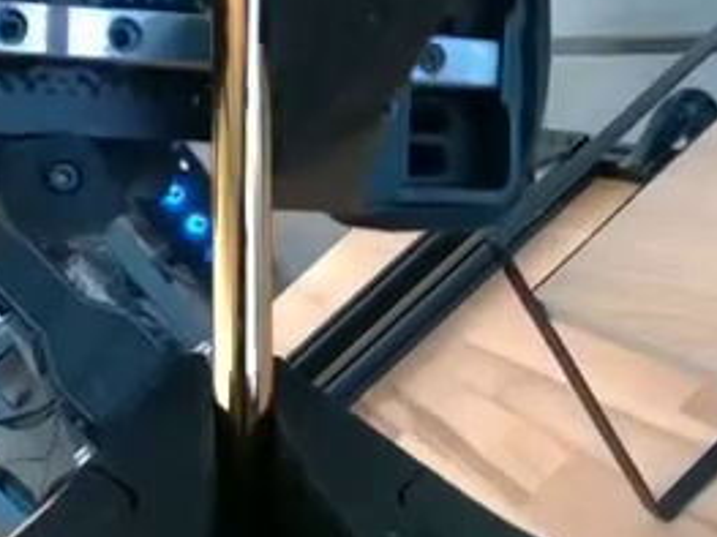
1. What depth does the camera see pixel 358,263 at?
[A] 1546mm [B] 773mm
B
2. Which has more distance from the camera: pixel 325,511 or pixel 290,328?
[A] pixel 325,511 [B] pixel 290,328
B
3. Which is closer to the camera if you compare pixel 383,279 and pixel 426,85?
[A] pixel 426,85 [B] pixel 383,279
A
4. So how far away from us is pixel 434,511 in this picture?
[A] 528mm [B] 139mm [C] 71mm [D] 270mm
C
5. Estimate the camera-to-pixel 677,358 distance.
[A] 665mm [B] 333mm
B
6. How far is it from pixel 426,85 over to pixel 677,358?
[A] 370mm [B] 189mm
B
